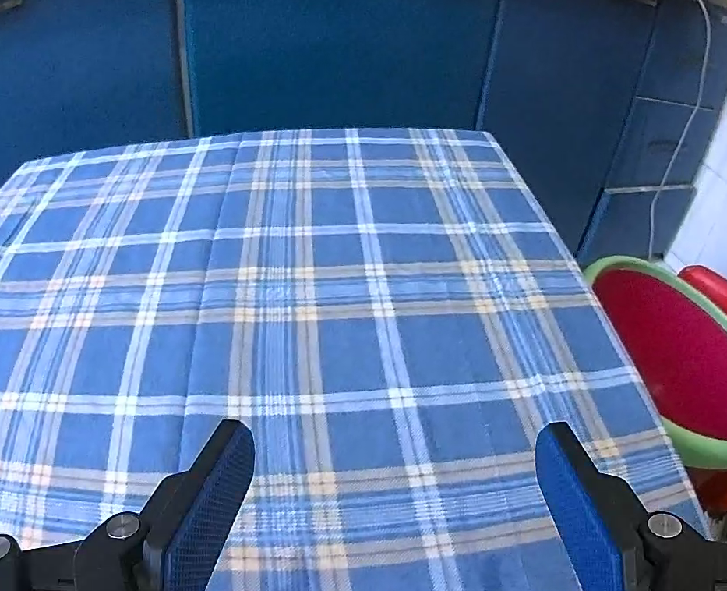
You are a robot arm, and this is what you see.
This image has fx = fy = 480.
Comparing pixel [103, 410] with pixel [587, 141], the nearer to the camera is pixel [103, 410].
Looking at the blue plaid tablecloth at [294, 275] and pixel [161, 171], the camera sits closer to the blue plaid tablecloth at [294, 275].
Comparing how far pixel [366, 341] and pixel [401, 176] are from the camera, the farther is pixel [401, 176].
Comparing how far pixel [262, 395] and pixel [238, 241] are from the camera, the nearer is pixel [262, 395].
The blue plaid tablecloth at [294, 275] and pixel [262, 395] are 3.9in apart.
